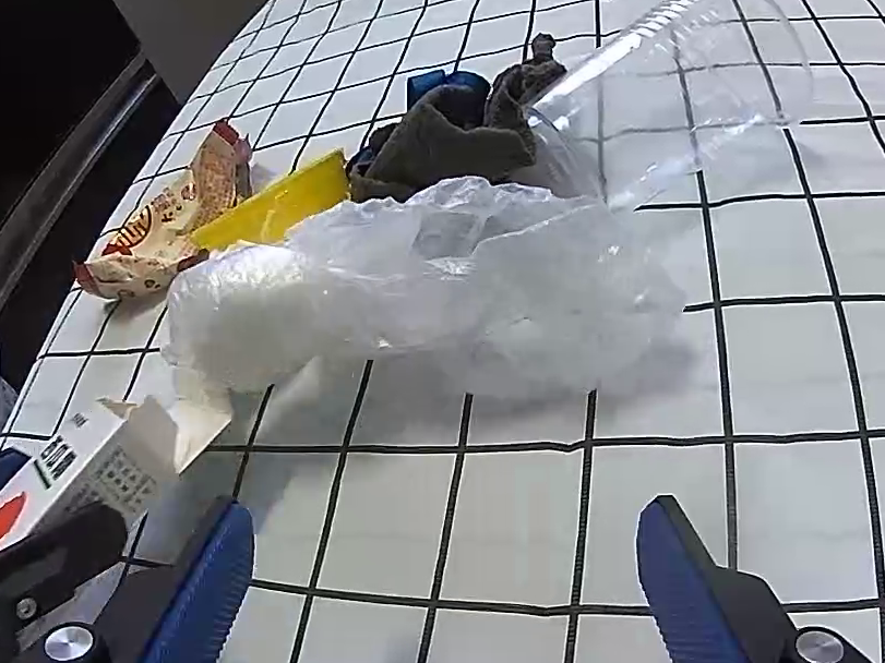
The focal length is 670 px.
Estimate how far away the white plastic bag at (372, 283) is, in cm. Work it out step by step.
Physical size ~ 14.0 cm
Edge pixels: (176, 279), (680, 291)
Apparent size = sqrt((680 - 176)**2 + (291 - 279)**2) = 504 px
Distance = focal length * physical size / apparent size = 670 * 14.0 / 504 = 18.6 cm
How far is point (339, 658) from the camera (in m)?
0.169
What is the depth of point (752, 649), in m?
0.074
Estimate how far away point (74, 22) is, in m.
0.668
